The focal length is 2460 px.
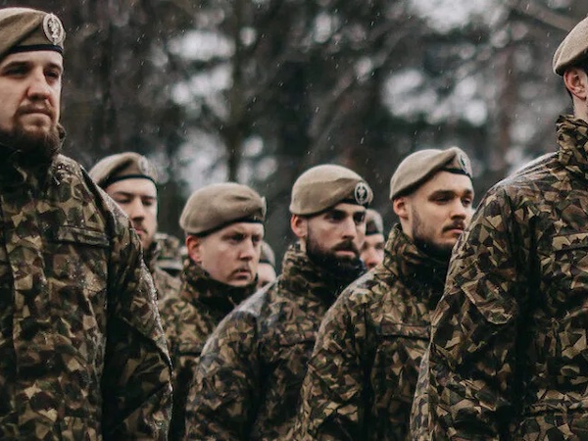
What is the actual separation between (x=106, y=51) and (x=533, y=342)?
614 inches

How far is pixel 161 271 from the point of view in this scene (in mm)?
17636

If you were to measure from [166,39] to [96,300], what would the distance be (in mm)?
19146

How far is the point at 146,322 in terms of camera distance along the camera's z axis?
29.5 ft

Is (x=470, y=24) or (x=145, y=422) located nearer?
(x=145, y=422)

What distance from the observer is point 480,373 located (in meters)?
9.14

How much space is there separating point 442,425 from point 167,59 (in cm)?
1894

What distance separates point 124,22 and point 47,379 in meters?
18.2

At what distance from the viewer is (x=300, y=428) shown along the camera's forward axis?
1216 cm

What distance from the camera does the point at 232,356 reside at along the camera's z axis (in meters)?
13.4

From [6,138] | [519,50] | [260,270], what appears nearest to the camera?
[6,138]

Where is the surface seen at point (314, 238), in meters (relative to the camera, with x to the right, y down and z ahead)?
(0.12, 0.10, 14.25)

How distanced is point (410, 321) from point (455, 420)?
2.91m

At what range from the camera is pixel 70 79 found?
25.4m

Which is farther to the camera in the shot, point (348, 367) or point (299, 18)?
point (299, 18)

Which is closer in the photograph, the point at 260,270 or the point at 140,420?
the point at 140,420

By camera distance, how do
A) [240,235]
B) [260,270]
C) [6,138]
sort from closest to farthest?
1. [6,138]
2. [240,235]
3. [260,270]

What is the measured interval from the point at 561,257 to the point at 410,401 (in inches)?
110

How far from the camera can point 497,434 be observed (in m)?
9.10

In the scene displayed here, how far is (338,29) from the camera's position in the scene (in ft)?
98.0

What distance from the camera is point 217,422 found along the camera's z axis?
43.6 ft

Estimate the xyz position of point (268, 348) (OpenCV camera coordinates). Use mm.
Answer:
(-142, 698, 13456)

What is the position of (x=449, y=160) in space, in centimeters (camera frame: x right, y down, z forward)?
(80, -31, 1271)
